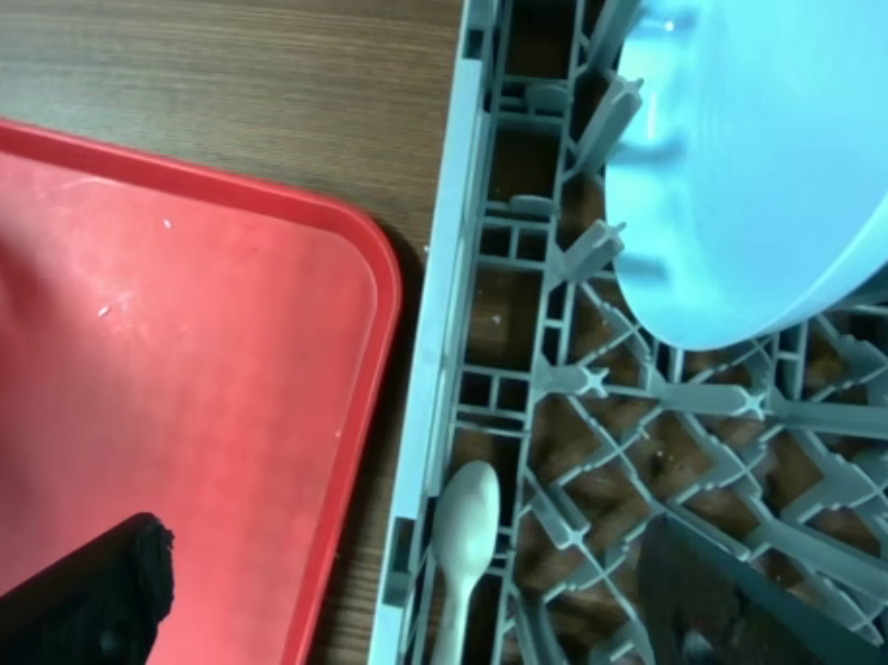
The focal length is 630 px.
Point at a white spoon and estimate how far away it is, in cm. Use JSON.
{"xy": [467, 536], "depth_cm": 26.9}
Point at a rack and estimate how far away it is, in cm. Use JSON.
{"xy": [438, 260], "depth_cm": 21.6}
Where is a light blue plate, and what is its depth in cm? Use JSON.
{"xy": [815, 144], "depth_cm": 17.3}
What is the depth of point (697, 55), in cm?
25.4
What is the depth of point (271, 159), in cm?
33.3
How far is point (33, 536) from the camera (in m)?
0.32
